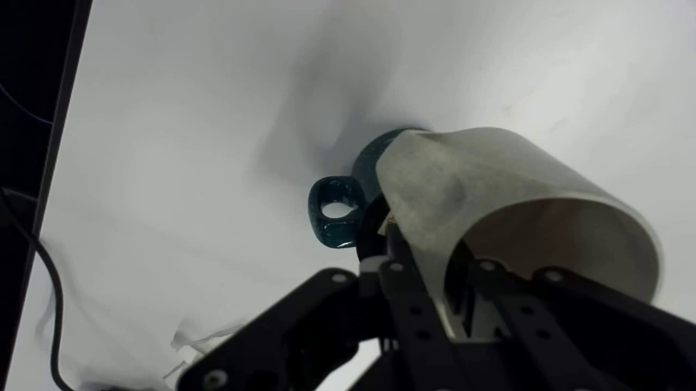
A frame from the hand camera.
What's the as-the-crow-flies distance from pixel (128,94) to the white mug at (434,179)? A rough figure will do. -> 245 millimetres.
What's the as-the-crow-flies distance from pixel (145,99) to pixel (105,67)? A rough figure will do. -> 32 millimetres.
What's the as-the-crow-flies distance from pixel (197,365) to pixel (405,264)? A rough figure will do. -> 69 millimetres.
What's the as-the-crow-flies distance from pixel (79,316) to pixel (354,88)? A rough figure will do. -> 355 millimetres.
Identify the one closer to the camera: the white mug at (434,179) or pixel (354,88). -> The white mug at (434,179).
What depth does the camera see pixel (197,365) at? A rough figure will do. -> 87 millimetres.
